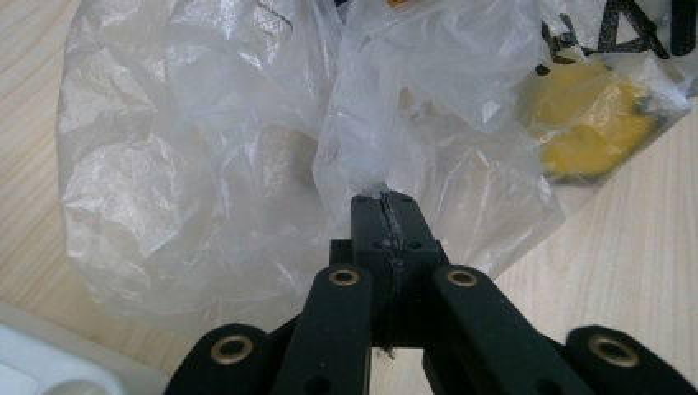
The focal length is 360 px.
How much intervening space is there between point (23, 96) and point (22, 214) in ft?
0.23

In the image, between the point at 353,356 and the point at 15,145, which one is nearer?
the point at 353,356

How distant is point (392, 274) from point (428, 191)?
73 mm

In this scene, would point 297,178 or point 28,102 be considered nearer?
point 297,178

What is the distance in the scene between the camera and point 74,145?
0.14m

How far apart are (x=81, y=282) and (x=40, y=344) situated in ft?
0.08

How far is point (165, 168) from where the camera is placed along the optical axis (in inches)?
5.54

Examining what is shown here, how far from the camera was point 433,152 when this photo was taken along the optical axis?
0.15 m

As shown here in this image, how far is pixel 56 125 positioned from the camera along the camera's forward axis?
0.553 feet

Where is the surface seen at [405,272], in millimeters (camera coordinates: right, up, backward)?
(13, -17, -79)

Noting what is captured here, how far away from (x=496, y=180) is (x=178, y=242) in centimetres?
13.0

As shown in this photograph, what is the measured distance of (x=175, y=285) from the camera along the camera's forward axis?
0.13 meters

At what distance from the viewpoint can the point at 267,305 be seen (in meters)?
0.13

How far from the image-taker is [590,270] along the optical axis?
15.8 centimetres

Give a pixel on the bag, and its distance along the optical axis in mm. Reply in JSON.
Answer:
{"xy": [204, 165], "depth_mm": 140}

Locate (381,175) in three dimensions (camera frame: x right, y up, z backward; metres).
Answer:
(0.011, 0.008, -0.129)

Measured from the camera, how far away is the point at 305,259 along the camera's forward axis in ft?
0.45

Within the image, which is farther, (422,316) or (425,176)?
(425,176)
